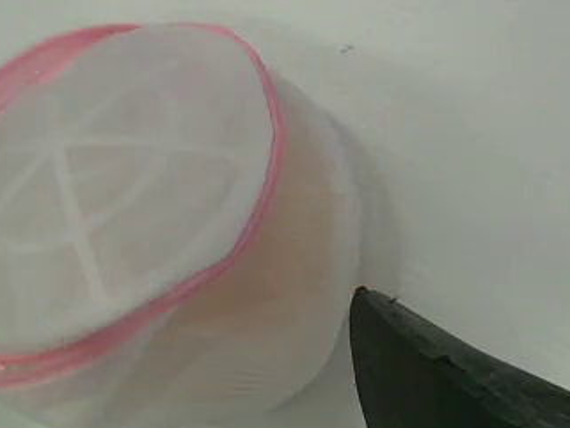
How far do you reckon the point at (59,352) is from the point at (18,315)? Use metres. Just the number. 0.020
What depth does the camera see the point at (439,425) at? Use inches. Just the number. 4.1
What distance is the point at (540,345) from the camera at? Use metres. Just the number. 0.307
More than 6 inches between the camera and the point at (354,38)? yes
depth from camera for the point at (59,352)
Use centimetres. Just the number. 21.7
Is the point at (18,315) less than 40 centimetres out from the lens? yes
